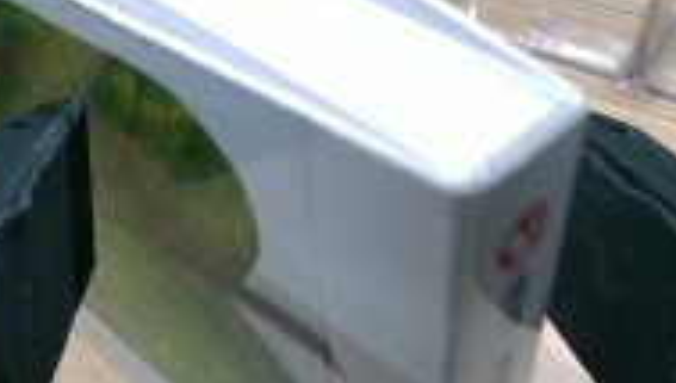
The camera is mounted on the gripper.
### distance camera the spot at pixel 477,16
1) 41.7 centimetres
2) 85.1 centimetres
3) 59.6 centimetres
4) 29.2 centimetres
4

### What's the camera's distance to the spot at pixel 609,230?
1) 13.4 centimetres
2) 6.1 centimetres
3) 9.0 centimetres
3

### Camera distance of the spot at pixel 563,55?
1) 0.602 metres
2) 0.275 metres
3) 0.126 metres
2

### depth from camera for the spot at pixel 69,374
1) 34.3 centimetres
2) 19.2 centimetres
2

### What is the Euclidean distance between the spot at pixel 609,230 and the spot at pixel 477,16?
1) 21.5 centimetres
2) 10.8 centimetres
1

